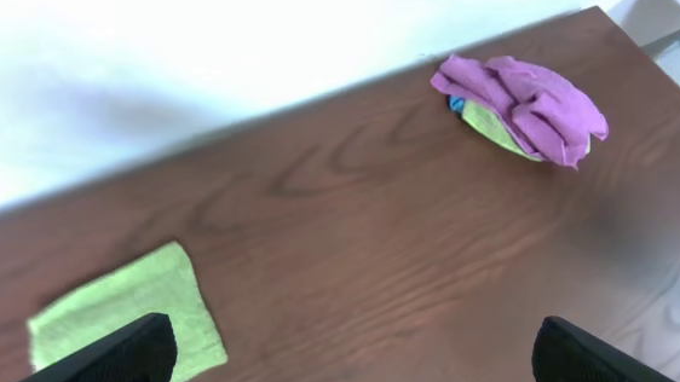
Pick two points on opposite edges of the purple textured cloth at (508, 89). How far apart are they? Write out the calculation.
Physical size ~ 23.8 cm
Edge pixels: (465, 58), (588, 146)
Size in the image = sqrt((588 - 465)**2 + (146 - 58)**2) = 151 px
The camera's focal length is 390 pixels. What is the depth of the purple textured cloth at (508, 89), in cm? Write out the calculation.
Depth = focal length * physical size / size in the image = 390 * 23.8 / 151 = 61.5 cm
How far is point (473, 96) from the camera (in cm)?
63.3
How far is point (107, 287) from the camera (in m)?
0.41
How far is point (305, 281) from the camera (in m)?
0.49
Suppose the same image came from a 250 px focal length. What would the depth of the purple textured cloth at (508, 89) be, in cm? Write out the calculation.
Depth = focal length * physical size / size in the image = 250 * 23.8 / 151 = 39.4 cm
